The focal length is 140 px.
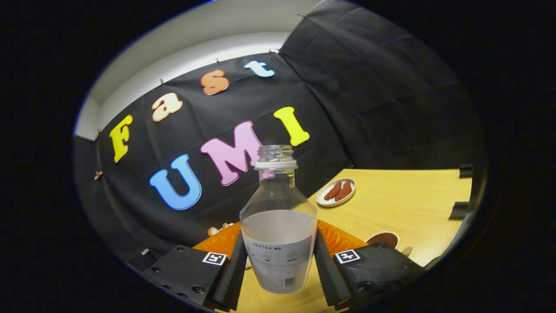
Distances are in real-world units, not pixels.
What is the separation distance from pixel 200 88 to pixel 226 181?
2.443ft

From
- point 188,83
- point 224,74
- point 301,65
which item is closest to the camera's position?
point 188,83

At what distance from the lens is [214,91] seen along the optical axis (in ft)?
2.541

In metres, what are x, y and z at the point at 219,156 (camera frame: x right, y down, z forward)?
(-0.347, -0.037, 0.732)

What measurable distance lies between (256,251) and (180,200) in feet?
2.518

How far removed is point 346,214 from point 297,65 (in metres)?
1.366

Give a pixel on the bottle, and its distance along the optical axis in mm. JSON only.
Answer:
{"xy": [278, 226], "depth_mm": 89}

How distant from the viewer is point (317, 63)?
863mm

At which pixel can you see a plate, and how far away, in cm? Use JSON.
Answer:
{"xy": [335, 192], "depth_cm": 64.2}

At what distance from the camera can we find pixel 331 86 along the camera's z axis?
919mm

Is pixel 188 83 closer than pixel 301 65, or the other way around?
pixel 188 83

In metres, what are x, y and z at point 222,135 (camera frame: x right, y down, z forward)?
(-0.344, -0.176, 0.756)

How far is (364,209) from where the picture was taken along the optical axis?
445 mm

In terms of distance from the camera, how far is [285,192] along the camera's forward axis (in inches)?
4.10

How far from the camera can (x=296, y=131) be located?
0.943m

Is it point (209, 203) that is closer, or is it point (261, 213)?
point (261, 213)

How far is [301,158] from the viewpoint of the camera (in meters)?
0.920

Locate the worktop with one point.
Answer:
[408, 195]

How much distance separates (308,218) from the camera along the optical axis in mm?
96

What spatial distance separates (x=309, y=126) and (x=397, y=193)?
2.532 ft
